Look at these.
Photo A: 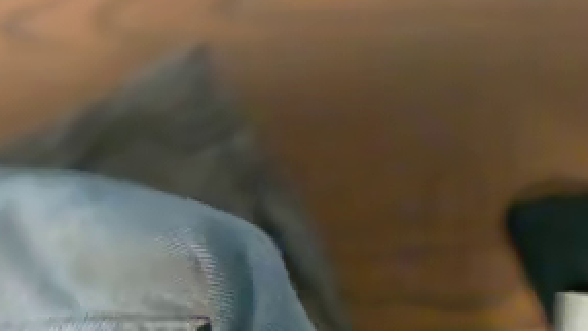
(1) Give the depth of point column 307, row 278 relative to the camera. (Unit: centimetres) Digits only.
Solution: 42.5
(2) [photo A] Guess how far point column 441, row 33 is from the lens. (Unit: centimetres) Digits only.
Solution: 46.5
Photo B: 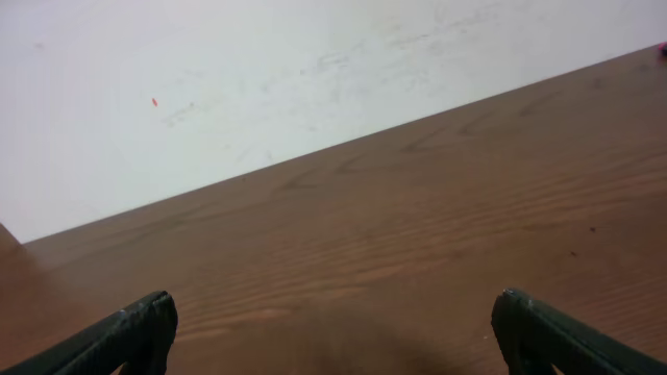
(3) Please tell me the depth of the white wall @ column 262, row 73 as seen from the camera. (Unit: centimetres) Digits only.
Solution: 55.4
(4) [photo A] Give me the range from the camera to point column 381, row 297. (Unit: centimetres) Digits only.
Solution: 41.4
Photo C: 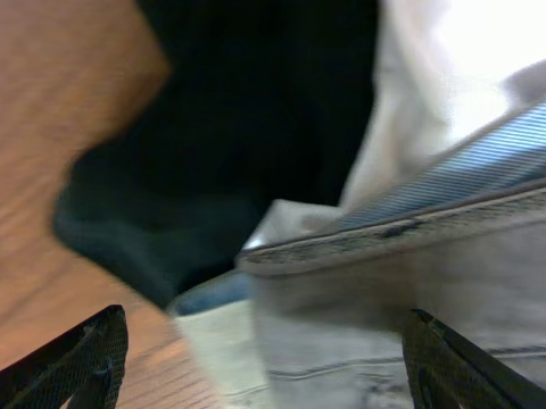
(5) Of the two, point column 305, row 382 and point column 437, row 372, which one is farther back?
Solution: point column 305, row 382
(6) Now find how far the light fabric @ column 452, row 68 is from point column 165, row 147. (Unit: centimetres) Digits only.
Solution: 8.3
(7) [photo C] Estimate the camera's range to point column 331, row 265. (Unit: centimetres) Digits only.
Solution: 9.5
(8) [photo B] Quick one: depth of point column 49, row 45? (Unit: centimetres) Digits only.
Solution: 49.4
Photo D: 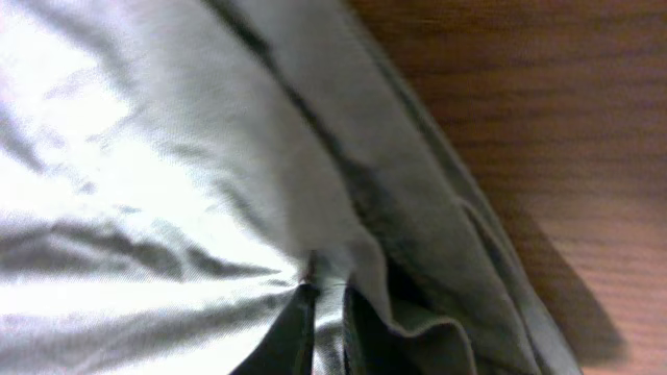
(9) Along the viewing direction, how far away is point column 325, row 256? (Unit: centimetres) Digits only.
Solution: 8.7
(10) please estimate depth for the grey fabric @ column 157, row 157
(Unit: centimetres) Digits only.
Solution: 8.5
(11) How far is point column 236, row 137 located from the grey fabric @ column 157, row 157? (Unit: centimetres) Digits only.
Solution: 2.3
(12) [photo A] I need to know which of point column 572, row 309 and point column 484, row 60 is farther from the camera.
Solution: point column 484, row 60
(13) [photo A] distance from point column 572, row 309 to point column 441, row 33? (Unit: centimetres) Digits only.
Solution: 19.7
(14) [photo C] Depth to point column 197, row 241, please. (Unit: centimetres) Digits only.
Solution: 12.0
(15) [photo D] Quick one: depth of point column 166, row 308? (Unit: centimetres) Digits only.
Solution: 10.9
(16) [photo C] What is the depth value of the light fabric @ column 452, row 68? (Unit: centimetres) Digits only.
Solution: 8.7
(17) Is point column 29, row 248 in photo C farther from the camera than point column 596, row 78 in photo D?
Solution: yep
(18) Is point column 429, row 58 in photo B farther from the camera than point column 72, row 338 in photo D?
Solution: yep
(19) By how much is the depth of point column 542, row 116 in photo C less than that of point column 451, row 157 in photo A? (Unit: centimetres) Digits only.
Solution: 34.9
